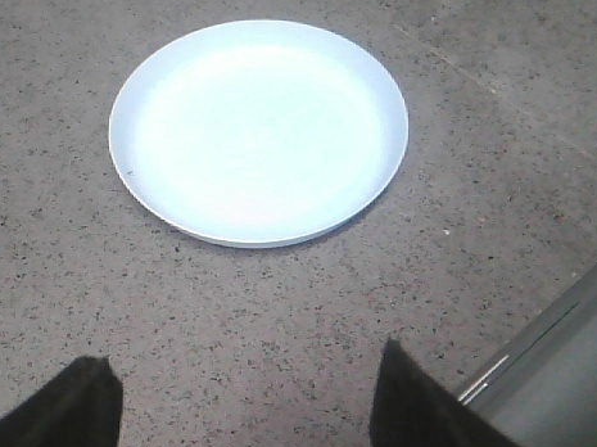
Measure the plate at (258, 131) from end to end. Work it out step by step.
Physical size ~ 18.3 cm
Edges: (108, 133), (407, 133)
Size in pixels = 407 - 108 = 299 px
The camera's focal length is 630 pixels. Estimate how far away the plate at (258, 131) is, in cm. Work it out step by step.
Depth = focal length * physical size / size in pixels = 630 * 18.3 / 299 = 38.6 cm
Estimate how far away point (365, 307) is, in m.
0.339
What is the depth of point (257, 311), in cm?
34.1
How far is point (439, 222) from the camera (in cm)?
36.6
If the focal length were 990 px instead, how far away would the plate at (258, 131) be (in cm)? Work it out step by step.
Depth = focal length * physical size / size in pixels = 990 * 18.3 / 299 = 60.6 cm
